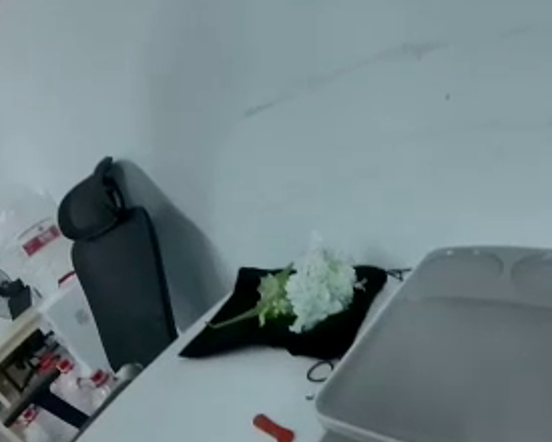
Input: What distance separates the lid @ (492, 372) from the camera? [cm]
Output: The lid @ (492, 372) is at a depth of 13.8 cm.
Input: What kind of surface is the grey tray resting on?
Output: A white tabletop
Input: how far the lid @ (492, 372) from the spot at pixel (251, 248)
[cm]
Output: The lid @ (492, 372) and the spot at pixel (251, 248) are 53.4 cm apart.
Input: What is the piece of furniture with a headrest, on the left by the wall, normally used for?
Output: Sitting on
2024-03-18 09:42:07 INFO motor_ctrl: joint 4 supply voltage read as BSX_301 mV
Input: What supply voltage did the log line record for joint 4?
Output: BSX_301 mV
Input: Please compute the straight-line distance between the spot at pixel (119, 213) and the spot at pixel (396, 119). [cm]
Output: The direct distance between the spot at pixel (119, 213) and the spot at pixel (396, 119) works out to 69.7 cm.
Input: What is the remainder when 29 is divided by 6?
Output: The remainder is 5.
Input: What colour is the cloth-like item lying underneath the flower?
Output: The item under the flower is black.
